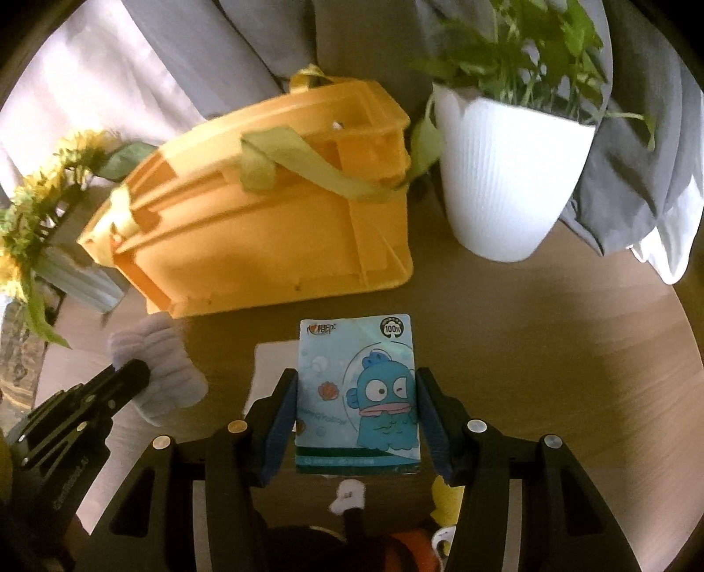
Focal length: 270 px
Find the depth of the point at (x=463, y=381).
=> Looks like 18.0 centimetres.
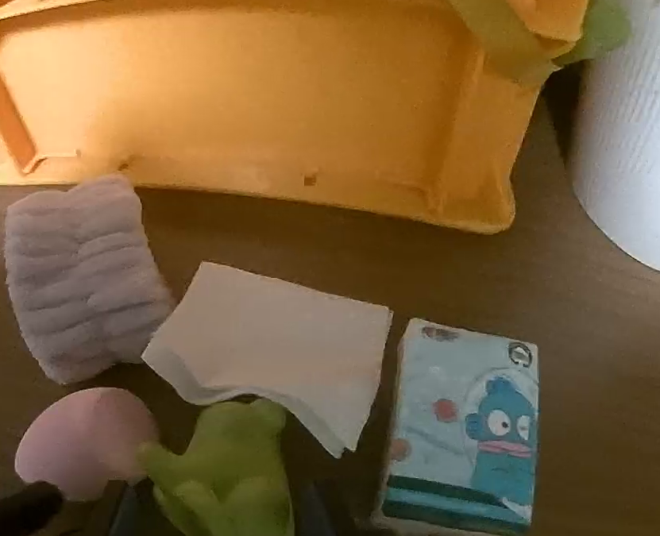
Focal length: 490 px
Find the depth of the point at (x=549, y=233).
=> Looks like 24.4 centimetres.
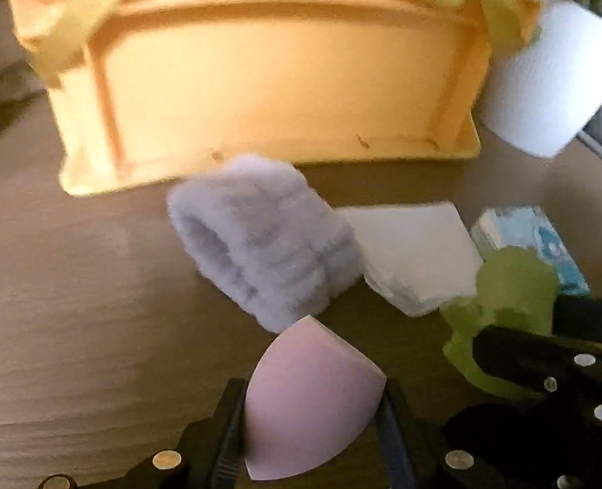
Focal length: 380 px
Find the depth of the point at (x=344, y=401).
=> Looks like 9.7 centimetres.
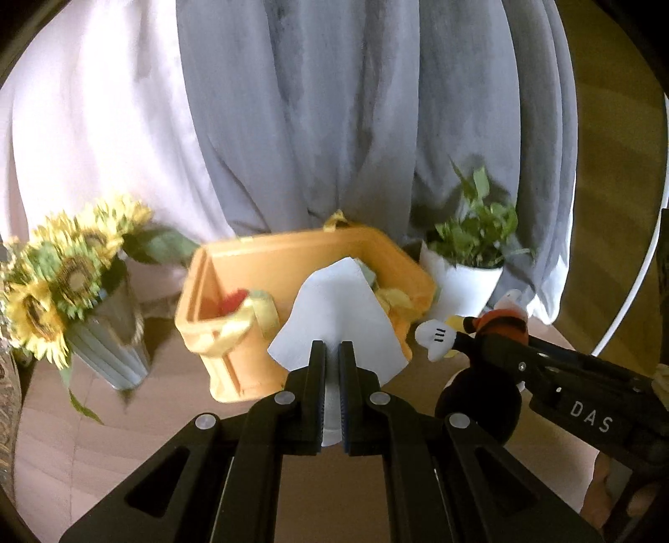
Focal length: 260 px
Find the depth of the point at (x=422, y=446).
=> Looks like 5.4 centimetres.
